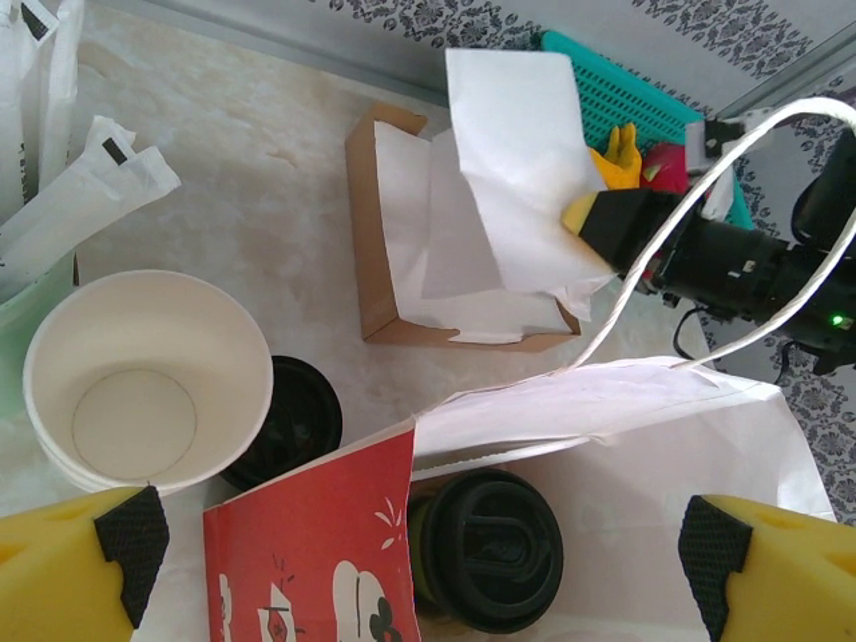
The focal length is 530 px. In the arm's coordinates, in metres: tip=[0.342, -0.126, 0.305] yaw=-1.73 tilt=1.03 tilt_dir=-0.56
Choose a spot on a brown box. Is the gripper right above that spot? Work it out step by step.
Brown box: pixel (376, 228)
Going straight down, the gripper lands at: (158, 558)
Offset right in the image ≈ 0.108 m
Offset up in the image ≈ 0.251 m
Image right, in the arm's axes = (cos(yaw), sin(yaw)) = (cos(-1.73), sin(-1.73)) = (-0.159, -0.987)
Image up, in the arm's axes = (-sin(yaw), cos(yaw)) = (0.987, -0.159)
Move = offset right × image right + offset up × image up = 0.108 × (-0.159, -0.987) + 0.251 × (0.987, -0.159) = (0.231, -0.147) m
Target = tip + move = (0.342, -0.126) + (0.231, -0.147) = (0.573, -0.273) m
Length of the move = √(0.231² + (-0.147)²) = 0.274 m
Lined up (within 0.02 m)? 0.274 ≥ 0.02, so no
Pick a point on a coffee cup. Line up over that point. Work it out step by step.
Coffee cup: pixel (488, 549)
Going straight down, the gripper lands at: (158, 558)
Offset right in the image ≈ 0.154 m
Offset up in the image ≈ 0.006 m
Image right, in the arm's axes = (cos(yaw), sin(yaw)) = (cos(-1.73), sin(-1.73)) = (-0.159, -0.987)
Image up, in the arm's axes = (-sin(yaw), cos(yaw)) = (0.987, -0.159)
Move = offset right × image right + offset up × image up = 0.154 × (-0.159, -0.987) + 0.006 × (0.987, -0.159) = (-0.019, -0.153) m
Target = tip + move = (0.342, -0.126) + (-0.019, -0.153) = (0.323, -0.279) m
Length of the move = √((-0.019)² + (-0.153)²) = 0.154 m
Already lined up (within 0.02 m)? 0.154 ≥ 0.02, so no
